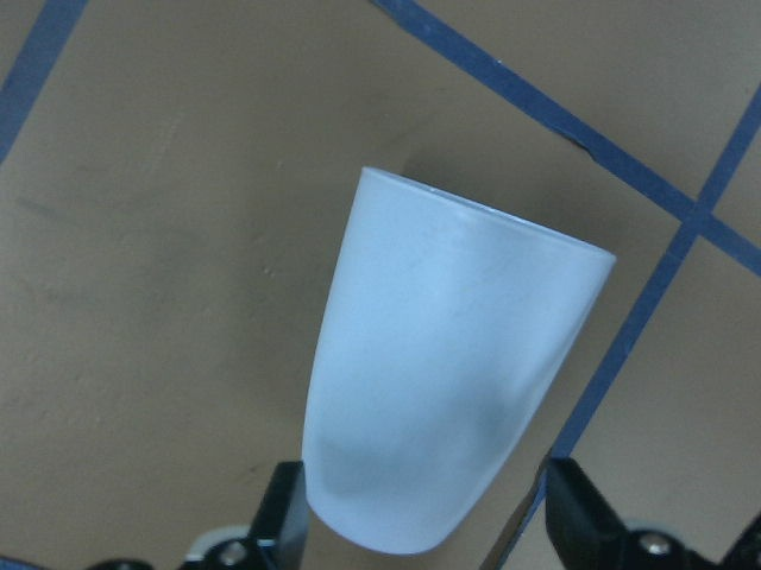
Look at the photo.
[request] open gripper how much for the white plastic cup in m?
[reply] About 0.075 metres.
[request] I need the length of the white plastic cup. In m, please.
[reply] About 0.110 metres.
